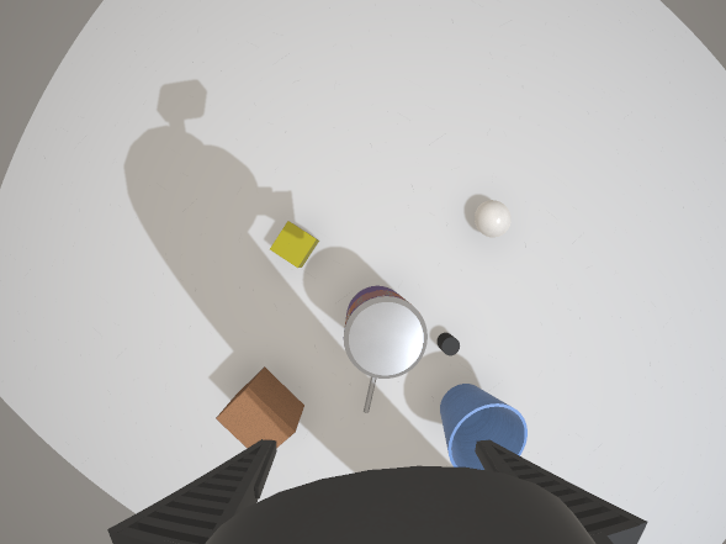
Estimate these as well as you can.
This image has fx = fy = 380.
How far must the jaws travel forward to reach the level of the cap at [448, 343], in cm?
25.6 cm forward.
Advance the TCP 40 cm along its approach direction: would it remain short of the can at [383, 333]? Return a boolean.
false
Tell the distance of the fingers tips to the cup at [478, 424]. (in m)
0.326 m away.
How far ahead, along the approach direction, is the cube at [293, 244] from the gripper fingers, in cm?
25.2 cm forward.
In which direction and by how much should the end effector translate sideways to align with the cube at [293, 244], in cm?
6.9 cm left to line up with the cube at [293, 244].
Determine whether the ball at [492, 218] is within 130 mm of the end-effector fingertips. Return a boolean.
false
